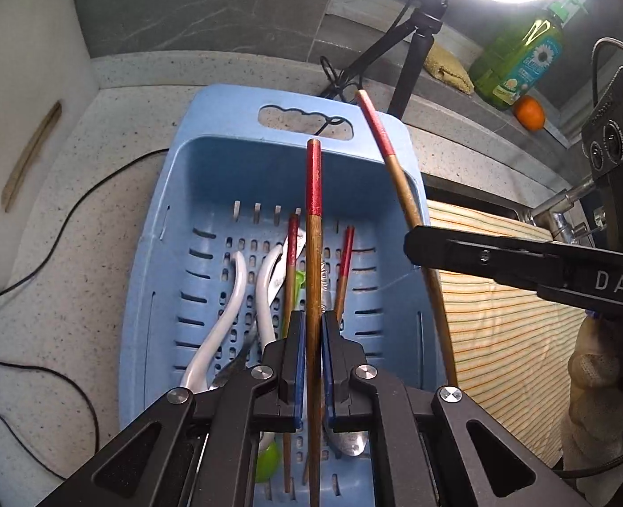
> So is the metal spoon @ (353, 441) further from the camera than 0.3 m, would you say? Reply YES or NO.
NO
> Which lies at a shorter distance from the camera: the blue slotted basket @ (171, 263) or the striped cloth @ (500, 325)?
blue slotted basket
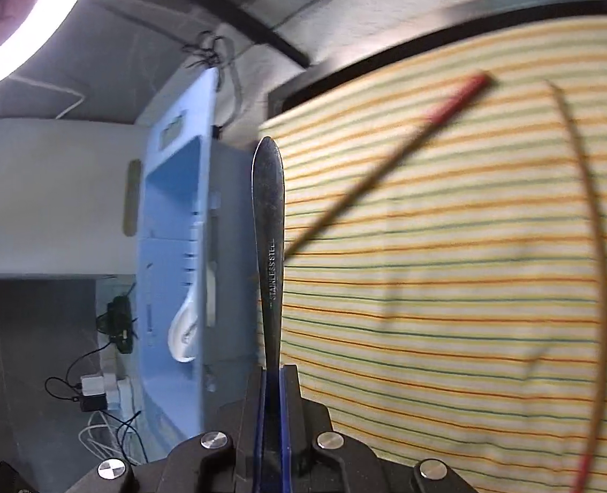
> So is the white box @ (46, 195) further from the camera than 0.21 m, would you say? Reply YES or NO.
YES
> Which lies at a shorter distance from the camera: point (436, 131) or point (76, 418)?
point (436, 131)
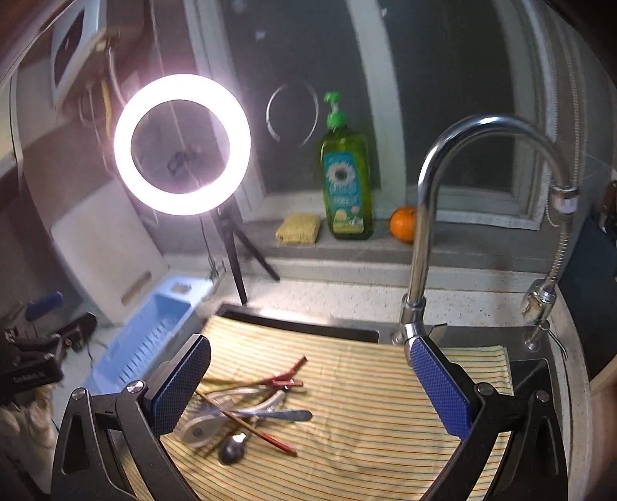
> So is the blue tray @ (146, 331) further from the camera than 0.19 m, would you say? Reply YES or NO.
YES
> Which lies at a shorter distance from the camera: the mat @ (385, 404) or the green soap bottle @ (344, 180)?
mat
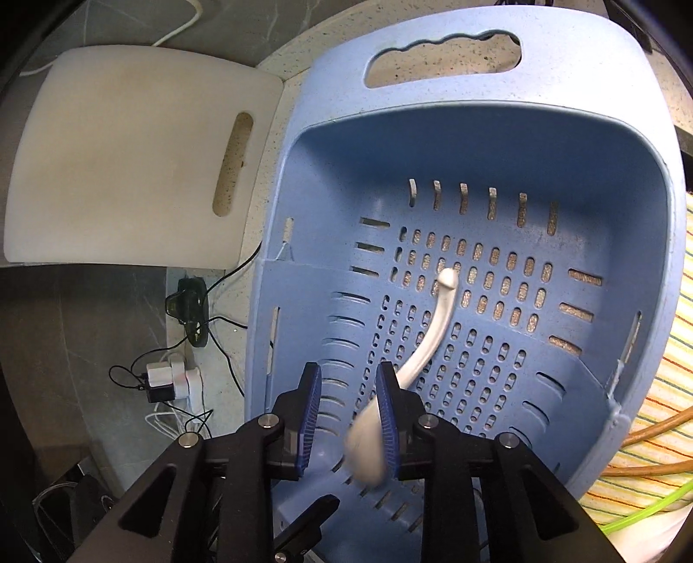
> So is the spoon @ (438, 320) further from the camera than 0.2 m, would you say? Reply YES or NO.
NO
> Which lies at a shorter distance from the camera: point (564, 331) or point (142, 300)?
point (564, 331)
